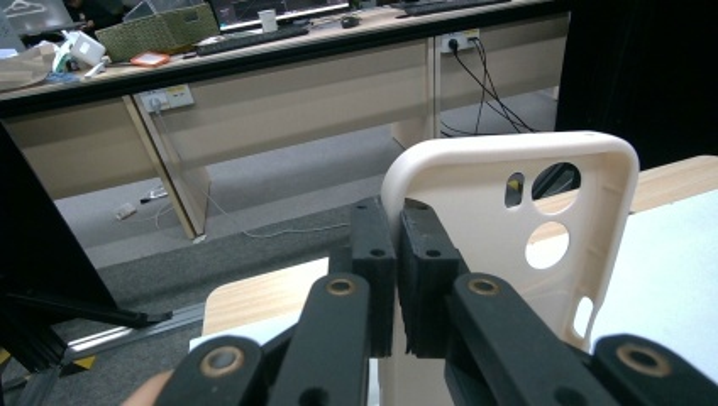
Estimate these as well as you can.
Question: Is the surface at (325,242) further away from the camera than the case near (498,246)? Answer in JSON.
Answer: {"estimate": true}

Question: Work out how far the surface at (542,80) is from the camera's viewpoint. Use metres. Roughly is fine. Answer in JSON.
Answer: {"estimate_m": 1.70}

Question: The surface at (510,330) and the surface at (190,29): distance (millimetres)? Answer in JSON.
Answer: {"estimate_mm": 1672}

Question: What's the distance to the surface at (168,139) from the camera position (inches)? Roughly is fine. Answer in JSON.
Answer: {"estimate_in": 55}

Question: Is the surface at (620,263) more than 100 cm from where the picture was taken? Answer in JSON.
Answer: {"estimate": false}

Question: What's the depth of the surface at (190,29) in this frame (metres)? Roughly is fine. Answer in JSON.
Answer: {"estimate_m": 1.42}

